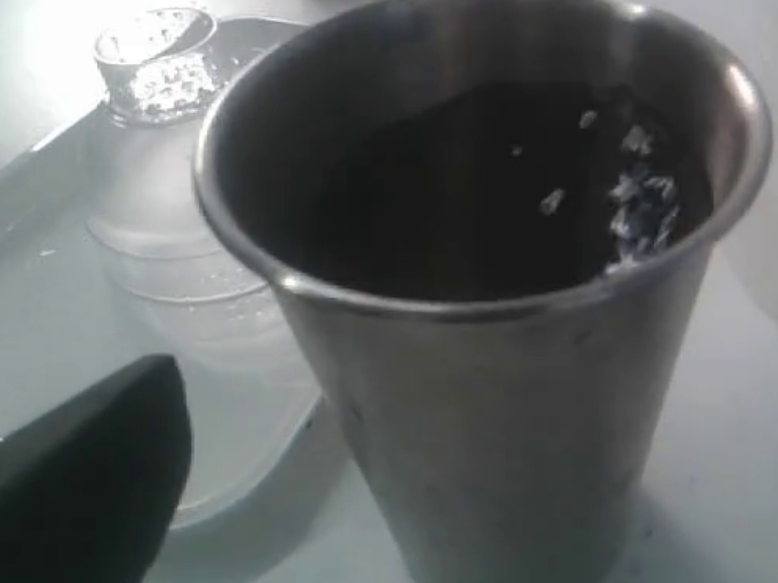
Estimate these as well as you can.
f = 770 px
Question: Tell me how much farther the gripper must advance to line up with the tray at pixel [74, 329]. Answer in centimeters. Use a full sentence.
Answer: The forward offset of the tray at pixel [74, 329] from the gripper's fingertips along the tool axis is 13.4 cm.

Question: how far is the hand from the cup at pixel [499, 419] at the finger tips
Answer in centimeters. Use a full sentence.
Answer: The cup at pixel [499, 419] sits 1.0 cm from the gripper's fingertips.

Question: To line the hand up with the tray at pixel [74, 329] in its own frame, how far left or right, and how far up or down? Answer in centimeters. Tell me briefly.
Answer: Move 14.1 cm left and 4.9 cm down.

